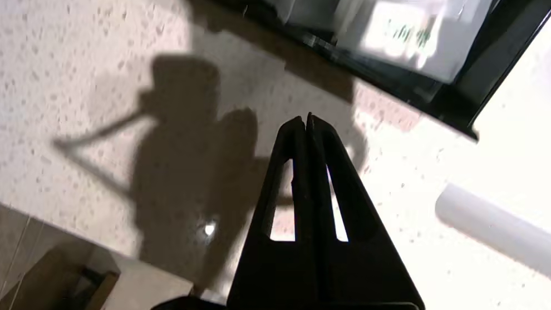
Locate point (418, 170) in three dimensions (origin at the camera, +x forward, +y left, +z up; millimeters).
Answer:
(239, -94, -10)

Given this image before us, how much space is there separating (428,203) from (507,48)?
111 millimetres

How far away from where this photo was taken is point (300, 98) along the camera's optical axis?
22.1 cm

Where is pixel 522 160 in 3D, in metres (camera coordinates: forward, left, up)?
(0.237, -0.162, -0.004)

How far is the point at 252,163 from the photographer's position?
0.773 ft

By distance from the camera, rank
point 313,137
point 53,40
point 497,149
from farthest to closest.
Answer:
point 497,149, point 53,40, point 313,137

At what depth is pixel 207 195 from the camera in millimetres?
243

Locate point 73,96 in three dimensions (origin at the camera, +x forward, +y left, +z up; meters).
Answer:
(0.218, 0.122, 0.036)

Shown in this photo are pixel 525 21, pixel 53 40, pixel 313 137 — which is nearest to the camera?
pixel 313 137

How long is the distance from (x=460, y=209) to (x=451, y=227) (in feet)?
0.049

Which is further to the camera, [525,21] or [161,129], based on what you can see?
[161,129]

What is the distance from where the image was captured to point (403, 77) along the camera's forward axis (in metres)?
0.199

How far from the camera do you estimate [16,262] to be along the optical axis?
0.575 metres

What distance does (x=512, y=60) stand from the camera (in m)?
0.169

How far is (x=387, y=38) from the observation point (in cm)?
18.5

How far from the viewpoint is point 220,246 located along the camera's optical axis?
25.8 cm

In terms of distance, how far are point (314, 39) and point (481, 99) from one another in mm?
87

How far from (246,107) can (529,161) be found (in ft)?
0.606

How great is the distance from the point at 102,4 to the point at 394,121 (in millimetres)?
185

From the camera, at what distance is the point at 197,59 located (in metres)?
0.213

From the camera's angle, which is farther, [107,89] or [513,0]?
[107,89]

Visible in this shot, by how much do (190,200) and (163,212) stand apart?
2.1 cm

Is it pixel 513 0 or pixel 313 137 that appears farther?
pixel 513 0
